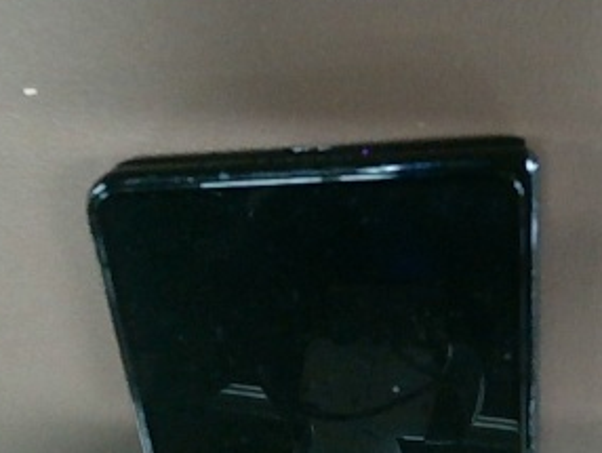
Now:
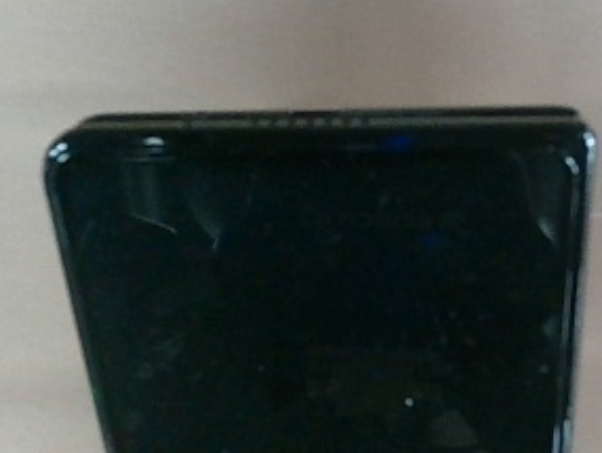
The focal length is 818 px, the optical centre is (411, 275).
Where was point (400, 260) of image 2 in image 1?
moved
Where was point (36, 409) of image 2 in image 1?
out of view
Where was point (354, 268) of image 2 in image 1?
moved
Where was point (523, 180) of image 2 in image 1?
moved
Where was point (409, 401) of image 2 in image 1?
moved
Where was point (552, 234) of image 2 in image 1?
moved
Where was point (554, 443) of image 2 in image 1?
moved
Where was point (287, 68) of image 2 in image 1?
out of view
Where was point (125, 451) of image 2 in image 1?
moved
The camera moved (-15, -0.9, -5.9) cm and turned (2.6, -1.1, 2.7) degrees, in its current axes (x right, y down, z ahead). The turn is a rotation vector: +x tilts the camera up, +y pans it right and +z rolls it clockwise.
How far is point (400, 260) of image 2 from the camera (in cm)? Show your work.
Match in image 1: it moved, so can't triangulate
Depth by eye ~ 10.9 cm
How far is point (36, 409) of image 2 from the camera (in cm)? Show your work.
Match in image 1: out of view, so can't triangulate
Depth by eye ~ 21.2 cm
